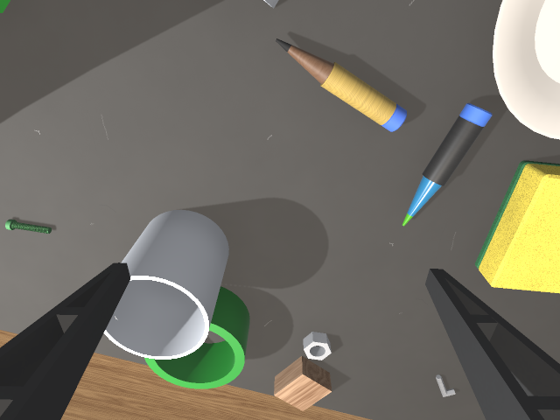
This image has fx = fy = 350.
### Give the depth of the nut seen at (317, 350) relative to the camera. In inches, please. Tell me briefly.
About 14.7 inches from the camera.

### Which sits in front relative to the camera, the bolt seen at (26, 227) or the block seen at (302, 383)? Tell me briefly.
The bolt is the nearer one.

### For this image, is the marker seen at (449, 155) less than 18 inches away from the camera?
Yes.

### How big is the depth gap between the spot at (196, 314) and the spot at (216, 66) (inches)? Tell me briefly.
The spot at (196, 314) is farther by 1.7 inches.

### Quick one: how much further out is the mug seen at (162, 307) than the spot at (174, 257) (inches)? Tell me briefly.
2.2 inches.

